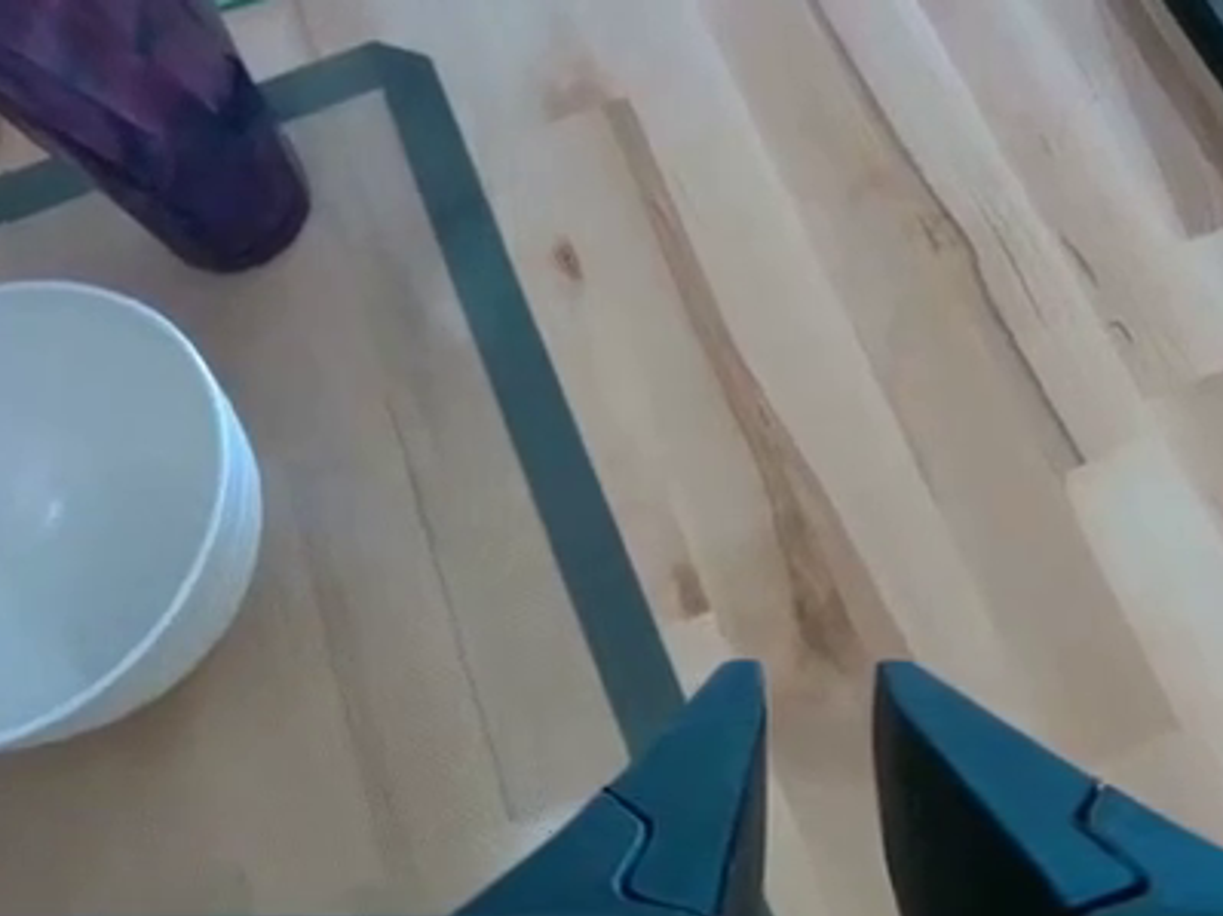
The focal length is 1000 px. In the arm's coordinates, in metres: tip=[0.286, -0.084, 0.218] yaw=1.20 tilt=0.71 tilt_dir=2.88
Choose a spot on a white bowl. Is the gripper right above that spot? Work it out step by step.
White bowl: pixel (16, 503)
Spot straight below the gripper: (837, 842)
Offset right in the image: about -0.280 m
Offset up in the image: about 0.109 m
Image right, in the arm's axes = (cos(yaw), sin(yaw)) = (cos(1.20), sin(1.20)) = (0.362, 0.932)
Image up, in the arm's axes = (-sin(yaw), cos(yaw)) = (-0.932, 0.362)
Move = offset right * image right + offset up * image up = -0.280 * (0.362, 0.932) + 0.109 * (-0.932, 0.362) = (-0.203, -0.222) m
Target = tip + move = (0.286, -0.084) + (-0.203, -0.222) = (0.083, -0.306) m
Distance to move = sqrt((-0.203)^2 + (-0.222)^2) = 0.301 m
Lined up (within 0.02 m)? 0.301 >= 0.02, so no
